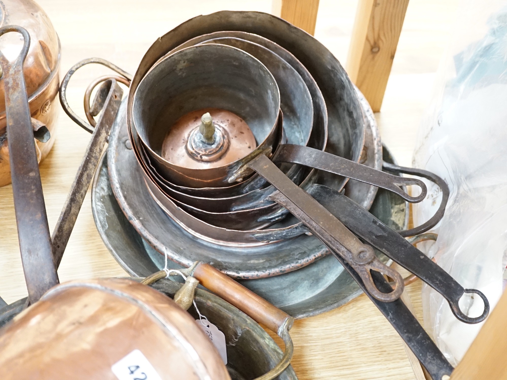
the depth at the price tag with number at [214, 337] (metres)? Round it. 0.66m.
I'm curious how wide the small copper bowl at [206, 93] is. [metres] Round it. 0.18m.
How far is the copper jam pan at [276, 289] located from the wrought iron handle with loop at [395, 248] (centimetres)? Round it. 20cm.
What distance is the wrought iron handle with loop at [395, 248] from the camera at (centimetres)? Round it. 65cm.
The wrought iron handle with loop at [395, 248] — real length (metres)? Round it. 0.23m.
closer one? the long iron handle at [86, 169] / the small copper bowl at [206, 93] The long iron handle.
